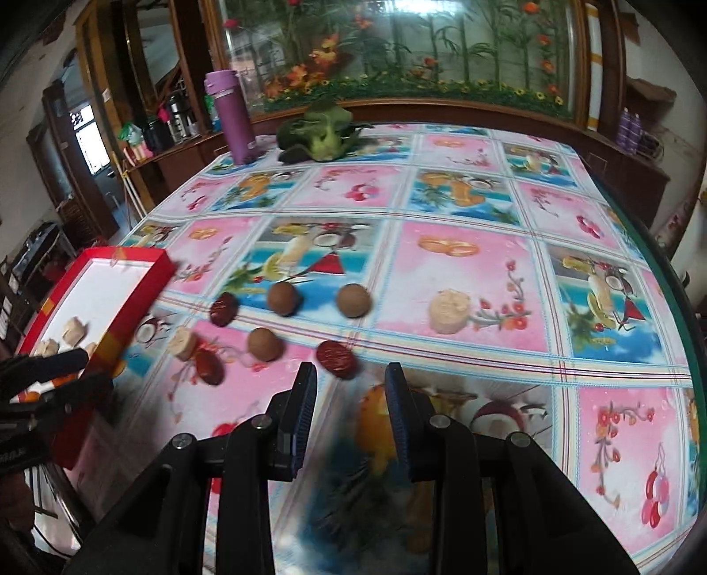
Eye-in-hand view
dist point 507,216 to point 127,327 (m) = 0.404
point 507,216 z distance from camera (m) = 0.246
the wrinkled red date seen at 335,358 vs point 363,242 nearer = wrinkled red date seen at 335,358
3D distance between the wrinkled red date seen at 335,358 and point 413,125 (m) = 0.514
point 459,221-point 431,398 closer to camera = point 431,398
